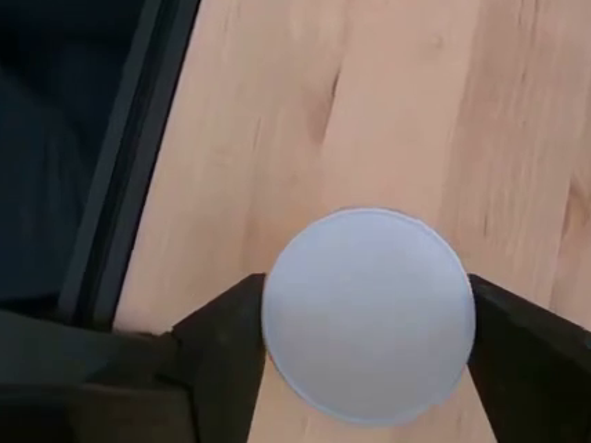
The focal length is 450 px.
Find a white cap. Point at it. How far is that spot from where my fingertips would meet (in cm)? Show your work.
Where the fingertips would meet: at (371, 290), depth: about 10.9 cm
White cap: at (370, 309), depth: about 8.7 cm
Forward = object depth - fingertip depth = 8.7 - 10.9 = -2.2 cm
Right of the fingertips: about -0.2 cm
Down from the fingertips: about 0.0 cm
Straight-line distance = sqrt(forward^2 + right^2 + down^2) = sqrt((-2.2)^2 + (-0.2)^2 + 0.0^2) = 2.2 cm
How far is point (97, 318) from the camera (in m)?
0.141
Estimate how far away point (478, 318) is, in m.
0.090
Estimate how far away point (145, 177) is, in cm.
14.6
